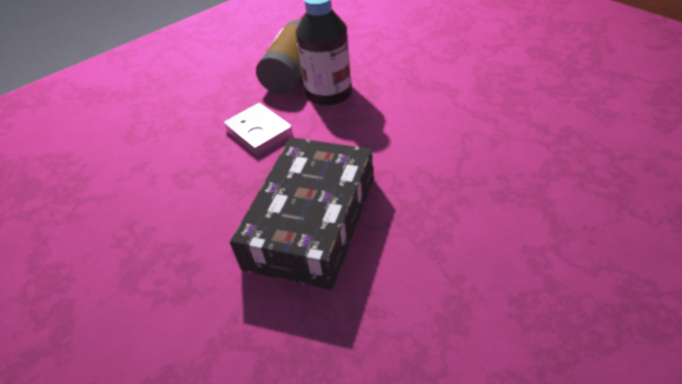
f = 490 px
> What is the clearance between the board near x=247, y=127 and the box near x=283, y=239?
1.8 inches.
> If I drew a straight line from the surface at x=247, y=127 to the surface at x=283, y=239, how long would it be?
7.9 inches.
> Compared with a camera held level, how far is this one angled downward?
46 deg.
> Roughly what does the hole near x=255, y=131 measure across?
0.7 inches.
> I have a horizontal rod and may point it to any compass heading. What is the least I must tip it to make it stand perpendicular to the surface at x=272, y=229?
90 deg.
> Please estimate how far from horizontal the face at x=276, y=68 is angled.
90 deg.
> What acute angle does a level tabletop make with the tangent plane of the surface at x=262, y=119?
0 deg.
